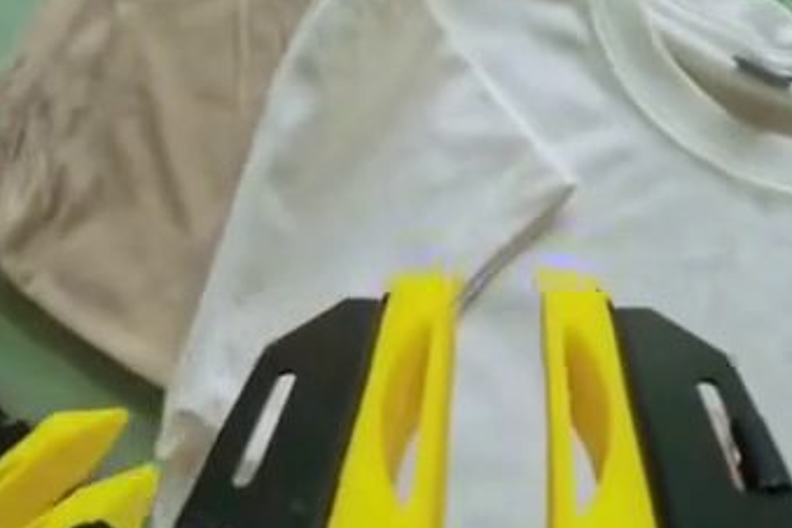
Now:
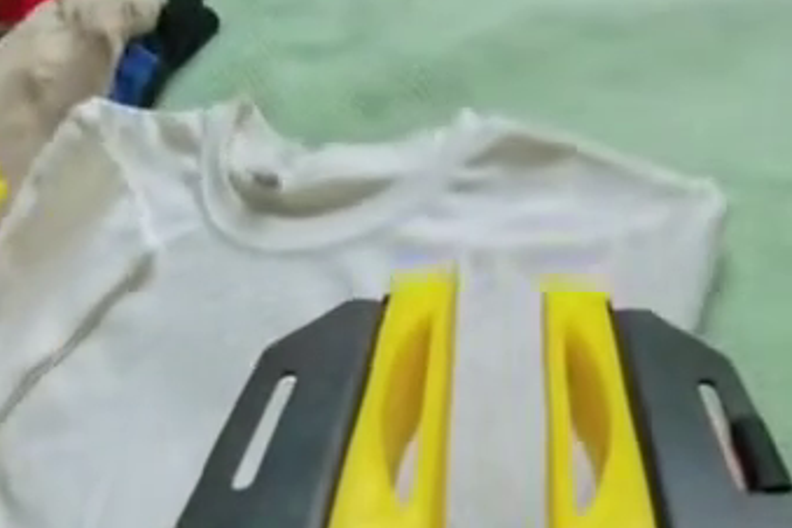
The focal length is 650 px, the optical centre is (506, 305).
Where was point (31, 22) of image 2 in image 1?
out of view
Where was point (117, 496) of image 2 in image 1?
out of view
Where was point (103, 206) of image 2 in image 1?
[424, 97]
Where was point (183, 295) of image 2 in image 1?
[649, 257]
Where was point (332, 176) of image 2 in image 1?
out of view
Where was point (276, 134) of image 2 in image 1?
out of view
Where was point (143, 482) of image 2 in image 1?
out of view
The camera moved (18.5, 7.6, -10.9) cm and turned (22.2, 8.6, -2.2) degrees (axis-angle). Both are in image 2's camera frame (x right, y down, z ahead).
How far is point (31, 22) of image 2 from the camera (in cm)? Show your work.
In image 1: out of view, so can't triangulate
Depth by eye ≈ 43.2 cm
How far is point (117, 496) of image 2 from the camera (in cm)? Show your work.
In image 1: out of view, so can't triangulate
Depth by eye ≈ 26.4 cm
